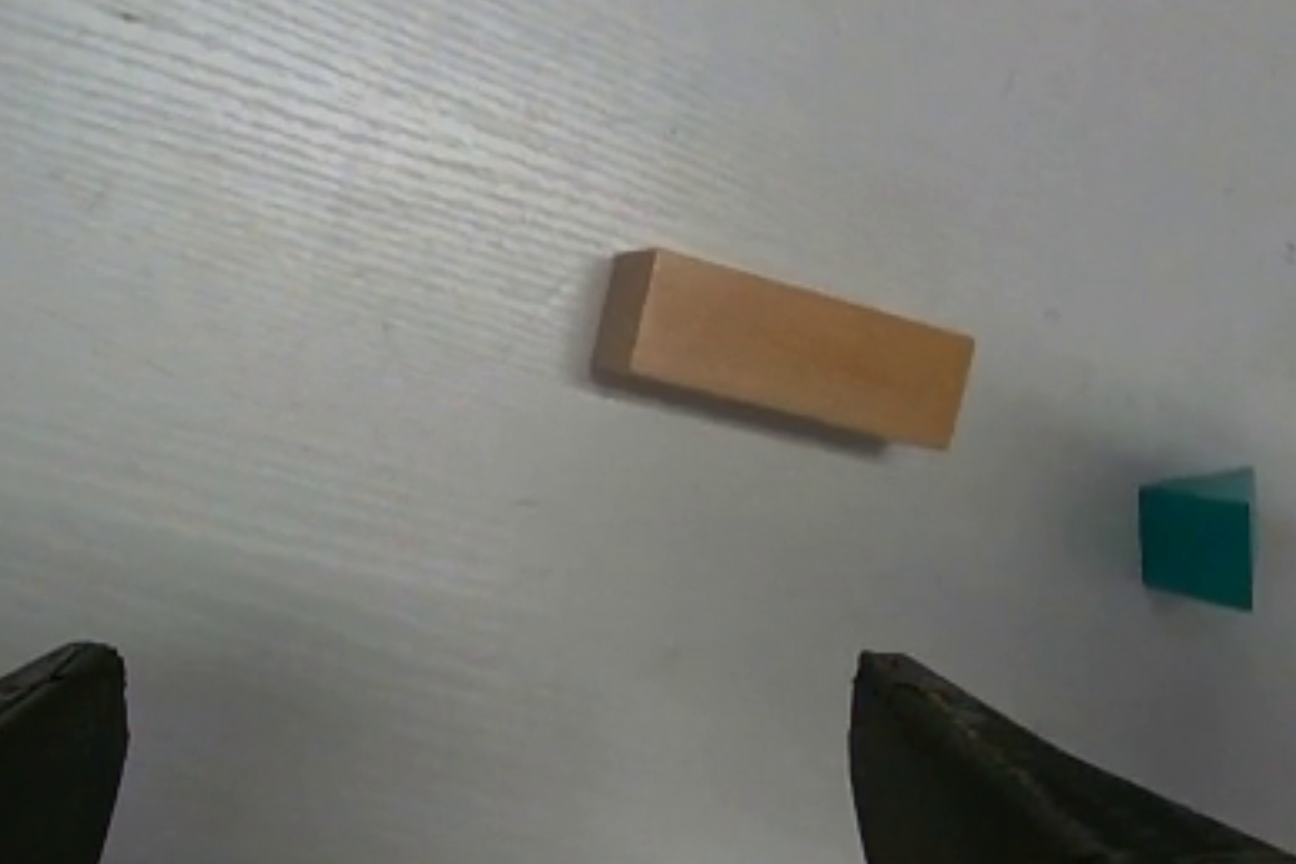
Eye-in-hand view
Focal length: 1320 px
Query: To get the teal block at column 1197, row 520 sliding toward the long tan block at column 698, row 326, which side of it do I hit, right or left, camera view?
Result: right
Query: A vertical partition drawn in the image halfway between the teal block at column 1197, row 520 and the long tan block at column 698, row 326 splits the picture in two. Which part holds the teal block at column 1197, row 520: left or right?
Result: right
